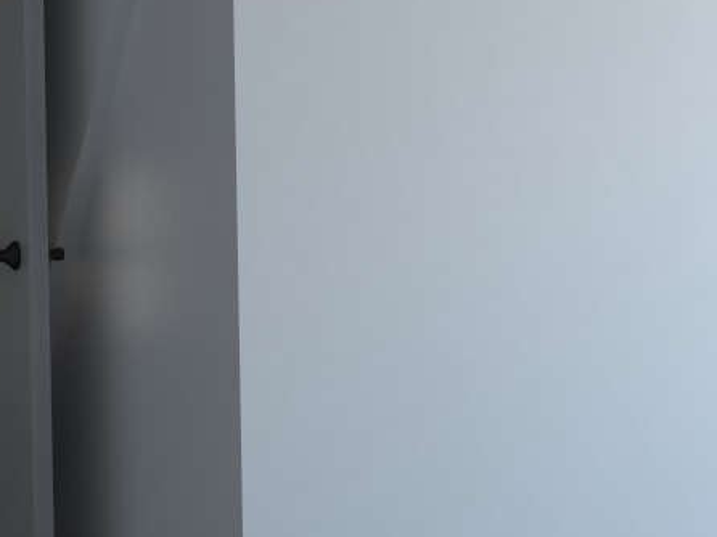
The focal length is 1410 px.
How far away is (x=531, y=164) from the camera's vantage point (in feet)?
8.96

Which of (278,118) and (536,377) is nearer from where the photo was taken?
(278,118)

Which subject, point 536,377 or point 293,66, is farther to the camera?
point 536,377

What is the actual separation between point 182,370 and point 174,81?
54 cm

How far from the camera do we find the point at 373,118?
8.32 ft

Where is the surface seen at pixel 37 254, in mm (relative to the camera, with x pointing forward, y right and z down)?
(2828, -641, -28)

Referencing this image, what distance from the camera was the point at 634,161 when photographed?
2.87 metres

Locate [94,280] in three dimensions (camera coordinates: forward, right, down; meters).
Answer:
(3.01, -0.56, 0.03)

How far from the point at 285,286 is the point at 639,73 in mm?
922

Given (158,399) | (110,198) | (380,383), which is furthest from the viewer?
(110,198)

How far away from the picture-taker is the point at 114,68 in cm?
285

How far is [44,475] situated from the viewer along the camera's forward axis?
2.85 m

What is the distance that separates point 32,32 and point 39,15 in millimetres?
39

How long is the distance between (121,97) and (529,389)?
1000 mm

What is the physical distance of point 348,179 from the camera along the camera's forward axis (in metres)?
2.51

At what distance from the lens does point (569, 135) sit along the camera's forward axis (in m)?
2.78

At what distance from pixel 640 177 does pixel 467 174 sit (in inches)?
17.2

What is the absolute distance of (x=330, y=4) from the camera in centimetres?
248

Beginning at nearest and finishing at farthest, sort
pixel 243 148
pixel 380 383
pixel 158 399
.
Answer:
1. pixel 243 148
2. pixel 380 383
3. pixel 158 399

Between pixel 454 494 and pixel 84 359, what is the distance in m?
0.91

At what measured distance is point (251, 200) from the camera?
241 cm

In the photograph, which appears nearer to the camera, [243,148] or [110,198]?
[243,148]

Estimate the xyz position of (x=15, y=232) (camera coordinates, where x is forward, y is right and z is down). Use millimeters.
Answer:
(2890, -702, -74)
